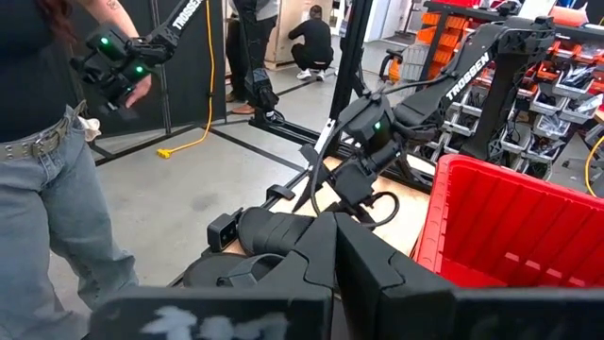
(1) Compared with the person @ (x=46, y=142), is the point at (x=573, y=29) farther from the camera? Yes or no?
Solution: Yes.
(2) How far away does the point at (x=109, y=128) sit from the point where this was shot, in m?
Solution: 2.103 m.
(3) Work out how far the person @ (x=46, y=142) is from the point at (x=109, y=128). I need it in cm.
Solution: 169.7 cm.
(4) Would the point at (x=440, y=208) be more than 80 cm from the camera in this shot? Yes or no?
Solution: No.
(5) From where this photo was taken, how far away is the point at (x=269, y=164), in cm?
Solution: 219.4 cm.
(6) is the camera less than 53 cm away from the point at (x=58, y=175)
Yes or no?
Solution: No.
